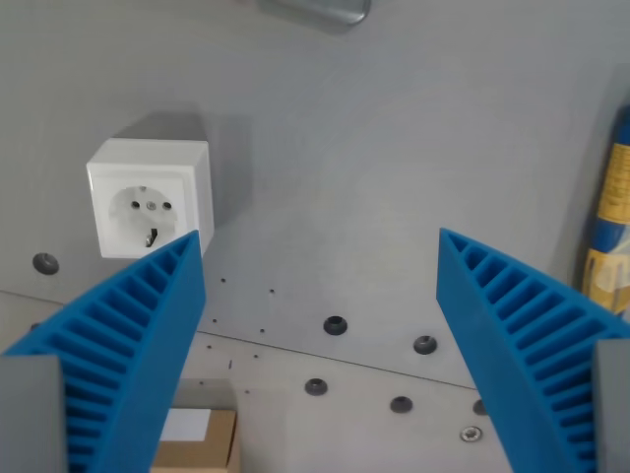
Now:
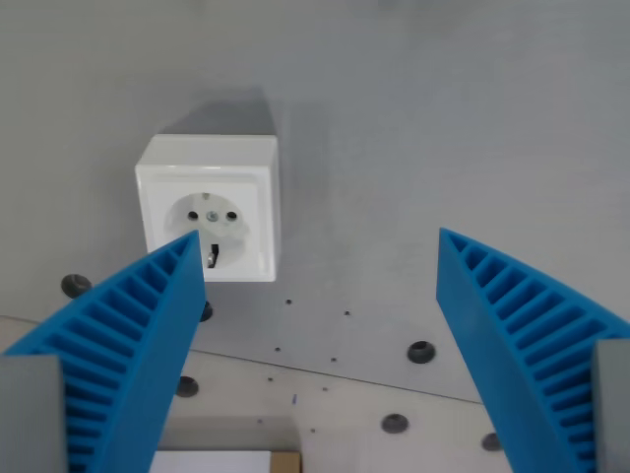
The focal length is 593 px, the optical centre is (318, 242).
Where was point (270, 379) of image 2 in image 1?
[209, 347]
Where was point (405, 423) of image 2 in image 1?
[325, 386]
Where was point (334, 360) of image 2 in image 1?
[262, 330]
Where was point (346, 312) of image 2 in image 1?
[271, 290]
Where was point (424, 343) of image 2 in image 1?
[339, 318]
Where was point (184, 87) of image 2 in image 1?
[131, 100]
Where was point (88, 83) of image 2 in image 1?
[53, 95]
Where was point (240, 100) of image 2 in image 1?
[177, 111]
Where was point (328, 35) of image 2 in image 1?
[246, 62]
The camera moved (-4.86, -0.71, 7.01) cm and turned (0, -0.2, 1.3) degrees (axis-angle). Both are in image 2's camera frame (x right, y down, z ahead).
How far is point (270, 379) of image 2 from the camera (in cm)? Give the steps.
In image 1: (209, 347)
Lens distortion: small
With the camera's turn undone = (209, 347) rotated by (0, 0.2, -1.3) degrees = (214, 349)
Disparity in x = 214 - 270 = -56 px
Pixels from centre = 214 - 318 = -104 px
Depth = (focal length · move right - pixels from centre · move ahead) / disparity = (593 · (-4.86) - (-104) · 7.01) / (-56) = (-2881.98 - (-729.04)) / (-56) = -2152.94 / (-56) = 38.4 cm
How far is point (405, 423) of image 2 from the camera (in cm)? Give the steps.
In image 1: (325, 386)
Lens distortion: small
With the camera's turn undone = (325, 386) rotated by (0, 0.2, -1.3) degrees = (330, 386)
Disparity in x = 330 - 405 = -75 px
Pixels from centre = 330 - 318 = 12 px
Depth = (focal length · move right - pixels from centre · move ahead) / disparity = (593 · (-4.86) - 12 · 7.01) / (-75) = (-2881.98 - 84.12) / (-75) = -2966.1 / (-75) = 39.5 cm
